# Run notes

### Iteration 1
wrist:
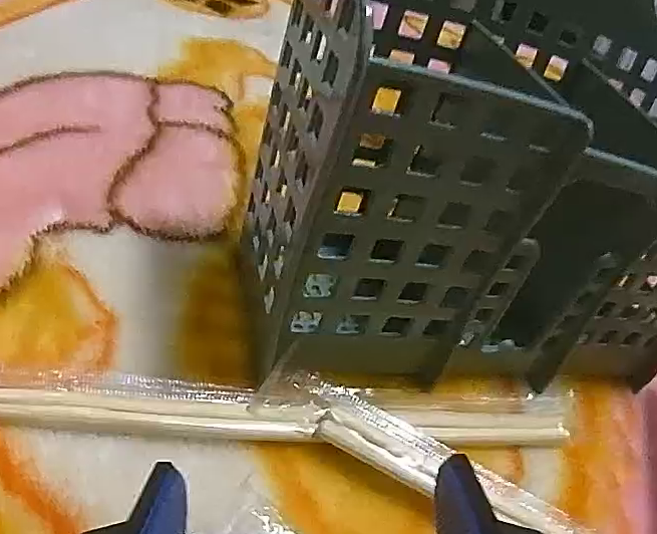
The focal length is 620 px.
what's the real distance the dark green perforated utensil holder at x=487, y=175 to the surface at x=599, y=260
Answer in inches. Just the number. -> 2.4
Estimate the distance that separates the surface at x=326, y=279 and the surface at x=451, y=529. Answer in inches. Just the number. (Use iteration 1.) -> 3.3
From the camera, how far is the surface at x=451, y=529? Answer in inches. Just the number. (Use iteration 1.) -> 4.1

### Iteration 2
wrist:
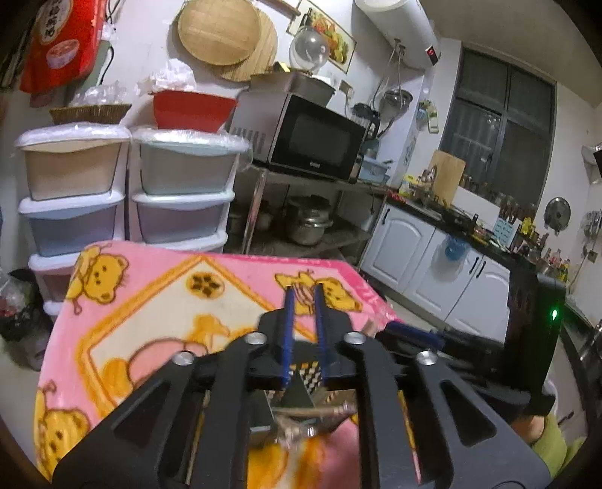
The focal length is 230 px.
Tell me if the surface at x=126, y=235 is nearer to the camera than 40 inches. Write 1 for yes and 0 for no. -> 1
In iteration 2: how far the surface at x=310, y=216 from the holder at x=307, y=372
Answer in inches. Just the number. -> 34.0
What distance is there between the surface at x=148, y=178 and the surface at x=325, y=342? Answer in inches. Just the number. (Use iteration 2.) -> 24.8
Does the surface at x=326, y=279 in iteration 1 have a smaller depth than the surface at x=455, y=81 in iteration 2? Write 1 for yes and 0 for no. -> 1
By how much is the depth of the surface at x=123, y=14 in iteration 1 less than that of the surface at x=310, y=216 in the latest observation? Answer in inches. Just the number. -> 27.8
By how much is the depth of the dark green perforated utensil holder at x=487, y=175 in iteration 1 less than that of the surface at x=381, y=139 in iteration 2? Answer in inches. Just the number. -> 64.9
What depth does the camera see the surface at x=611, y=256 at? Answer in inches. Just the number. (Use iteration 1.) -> 7.3
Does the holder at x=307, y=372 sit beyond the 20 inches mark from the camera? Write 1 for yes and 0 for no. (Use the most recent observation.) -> 0
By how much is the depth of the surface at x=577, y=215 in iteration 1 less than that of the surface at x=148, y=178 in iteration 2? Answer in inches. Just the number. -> 12.8
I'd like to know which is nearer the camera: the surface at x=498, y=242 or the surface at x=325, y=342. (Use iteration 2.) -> surface at x=325, y=342
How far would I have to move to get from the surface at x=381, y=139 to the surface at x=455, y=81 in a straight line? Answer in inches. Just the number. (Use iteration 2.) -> 43.2
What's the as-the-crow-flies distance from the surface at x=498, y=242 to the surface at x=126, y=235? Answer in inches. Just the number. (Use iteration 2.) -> 90.7
